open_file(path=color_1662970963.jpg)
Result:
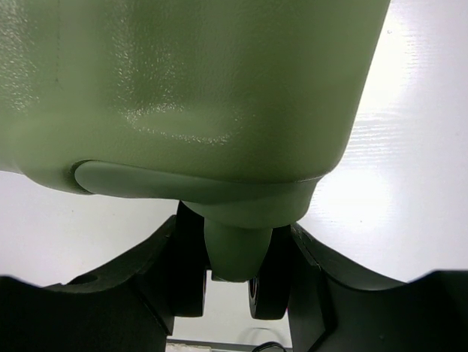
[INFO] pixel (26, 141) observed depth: 0.077 m
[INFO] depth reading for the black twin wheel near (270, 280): 0.109 m
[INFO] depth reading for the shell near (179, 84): 0.069 m
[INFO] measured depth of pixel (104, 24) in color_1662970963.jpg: 0.065 m
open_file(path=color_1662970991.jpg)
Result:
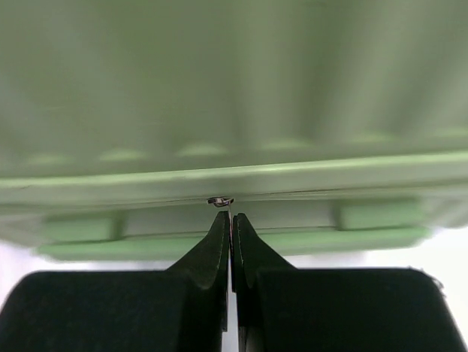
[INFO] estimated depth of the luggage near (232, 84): 0.102 m
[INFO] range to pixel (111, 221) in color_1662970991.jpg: 0.165 m
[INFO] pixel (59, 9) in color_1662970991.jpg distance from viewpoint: 0.081 m
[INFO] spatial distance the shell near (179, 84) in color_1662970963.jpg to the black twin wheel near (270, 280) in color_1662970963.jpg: 0.077 m
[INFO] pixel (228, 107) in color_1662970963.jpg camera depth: 0.070 m
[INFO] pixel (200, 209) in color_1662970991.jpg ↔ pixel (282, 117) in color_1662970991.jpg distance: 0.071 m
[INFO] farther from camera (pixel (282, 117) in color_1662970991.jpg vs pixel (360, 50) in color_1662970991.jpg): Pixel (282, 117) in color_1662970991.jpg
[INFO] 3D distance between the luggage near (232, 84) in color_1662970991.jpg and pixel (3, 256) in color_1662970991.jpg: 0.277 m
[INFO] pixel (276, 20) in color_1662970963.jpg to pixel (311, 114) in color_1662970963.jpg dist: 0.023 m
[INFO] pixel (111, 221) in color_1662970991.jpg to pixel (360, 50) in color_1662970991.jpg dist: 0.146 m
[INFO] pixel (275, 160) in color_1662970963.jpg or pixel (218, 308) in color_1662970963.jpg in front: Pixel (275, 160) in color_1662970963.jpg
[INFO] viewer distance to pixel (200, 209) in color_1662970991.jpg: 0.160 m
